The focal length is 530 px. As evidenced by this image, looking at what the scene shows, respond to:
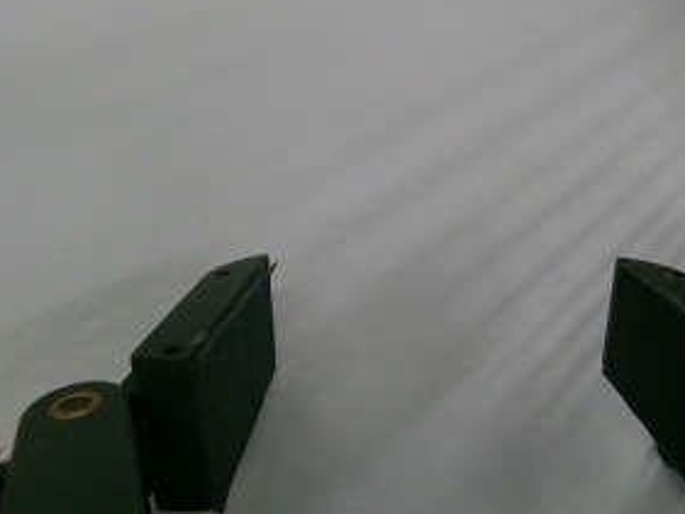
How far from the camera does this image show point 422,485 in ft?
0.362

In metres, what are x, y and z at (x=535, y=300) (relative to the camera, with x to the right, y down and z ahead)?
(0.050, 0.011, 0.131)

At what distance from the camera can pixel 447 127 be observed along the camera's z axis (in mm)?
144

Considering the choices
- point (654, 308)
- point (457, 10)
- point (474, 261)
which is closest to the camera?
point (654, 308)

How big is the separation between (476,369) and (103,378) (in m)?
0.079

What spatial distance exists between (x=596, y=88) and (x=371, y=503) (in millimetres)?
140

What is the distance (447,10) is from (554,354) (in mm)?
107

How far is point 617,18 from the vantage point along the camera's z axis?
17.7 centimetres

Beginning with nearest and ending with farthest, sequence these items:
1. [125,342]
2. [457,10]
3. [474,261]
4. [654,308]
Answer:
[654,308] < [125,342] < [474,261] < [457,10]

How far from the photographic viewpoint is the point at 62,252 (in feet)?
0.369

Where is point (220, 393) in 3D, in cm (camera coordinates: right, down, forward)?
(-1.6, 1.8, 7.3)

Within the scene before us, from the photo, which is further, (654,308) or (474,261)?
(474,261)

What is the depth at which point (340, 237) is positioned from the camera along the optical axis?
0.126m

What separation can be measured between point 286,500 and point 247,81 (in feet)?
0.321

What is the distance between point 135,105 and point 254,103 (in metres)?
0.027

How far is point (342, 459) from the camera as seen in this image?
0.109 m

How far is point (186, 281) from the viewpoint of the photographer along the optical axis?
4.56 inches

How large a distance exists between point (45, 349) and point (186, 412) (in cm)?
5.3

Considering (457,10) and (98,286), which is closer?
(98,286)

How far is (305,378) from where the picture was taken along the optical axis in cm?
11.4

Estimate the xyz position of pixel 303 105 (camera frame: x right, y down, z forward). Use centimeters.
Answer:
(-0.9, -3.8, 13.7)

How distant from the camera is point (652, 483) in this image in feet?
0.395
